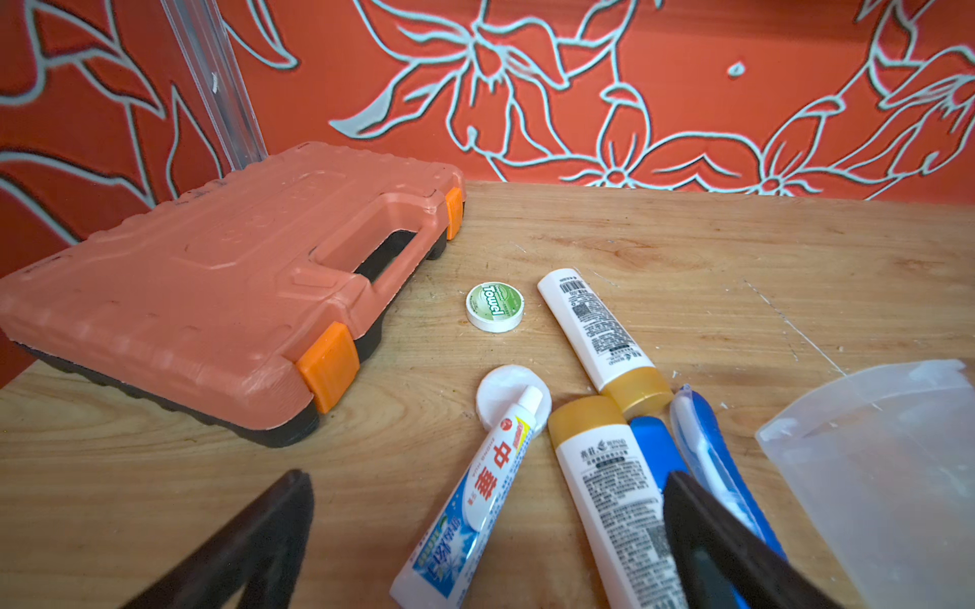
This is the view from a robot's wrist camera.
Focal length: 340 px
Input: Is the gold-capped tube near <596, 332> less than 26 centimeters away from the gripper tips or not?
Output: yes
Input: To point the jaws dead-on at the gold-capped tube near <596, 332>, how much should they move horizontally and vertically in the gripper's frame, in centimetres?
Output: right 7.1 centimeters, then down 3.8 centimeters
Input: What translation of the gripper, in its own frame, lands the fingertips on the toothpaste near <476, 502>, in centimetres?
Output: left 0.8 centimeters, then down 6.2 centimeters, then forward 3.7 centimeters
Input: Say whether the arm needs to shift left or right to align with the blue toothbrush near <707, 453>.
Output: right
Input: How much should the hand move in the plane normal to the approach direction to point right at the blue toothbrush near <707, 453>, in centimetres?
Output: right 11.4 centimeters, then down 6.4 centimeters
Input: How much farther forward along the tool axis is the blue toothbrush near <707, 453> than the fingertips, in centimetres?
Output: 6.4 centimeters
